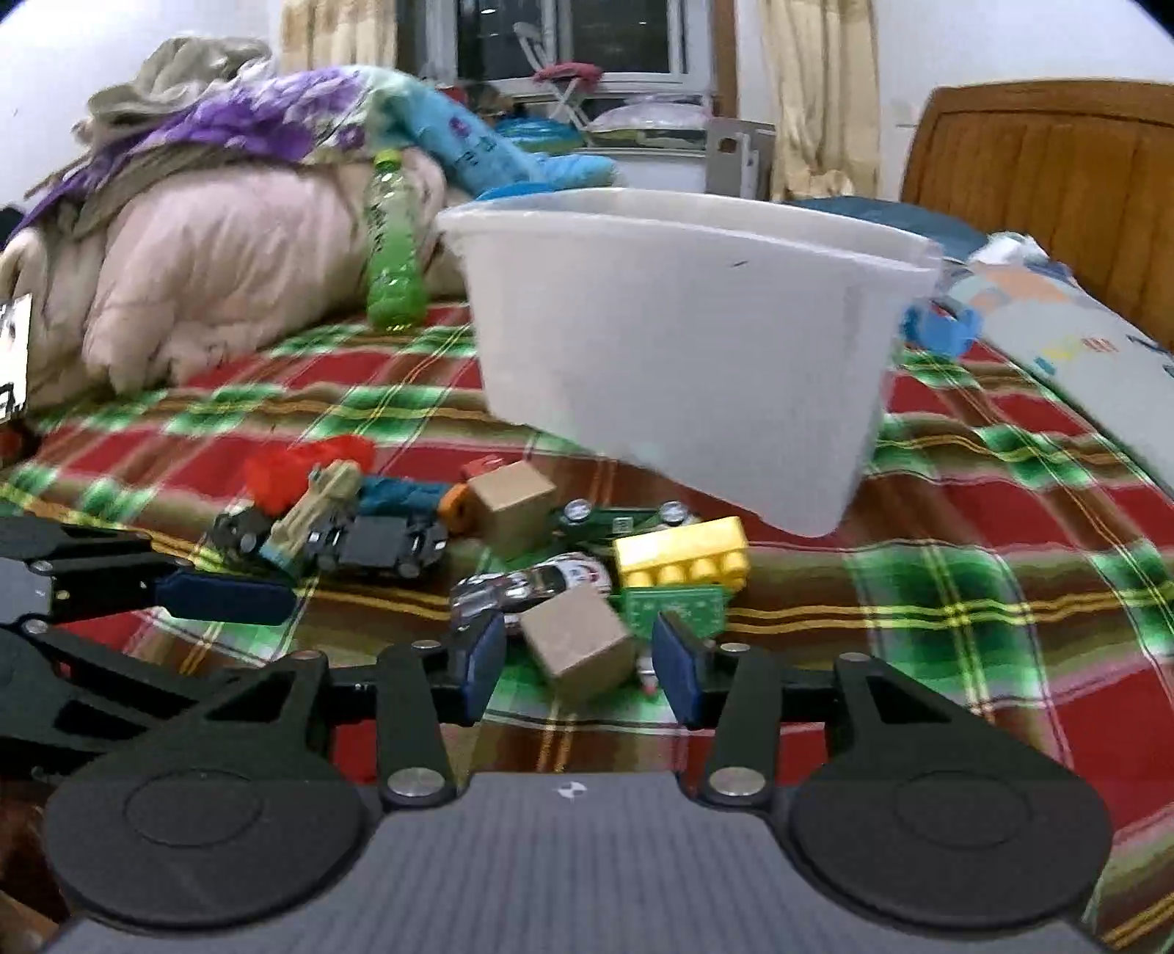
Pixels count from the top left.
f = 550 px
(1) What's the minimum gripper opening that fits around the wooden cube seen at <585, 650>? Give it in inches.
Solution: approx. 1.2 in
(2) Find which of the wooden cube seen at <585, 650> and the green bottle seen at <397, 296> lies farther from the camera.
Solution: the green bottle
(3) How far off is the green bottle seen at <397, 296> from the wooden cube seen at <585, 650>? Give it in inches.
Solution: approx. 18.4 in
